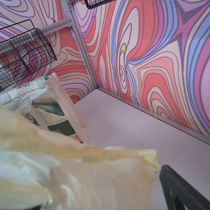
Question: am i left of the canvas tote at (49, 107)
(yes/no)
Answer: No.

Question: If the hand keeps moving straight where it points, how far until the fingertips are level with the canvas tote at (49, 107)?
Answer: About 9.5 in.

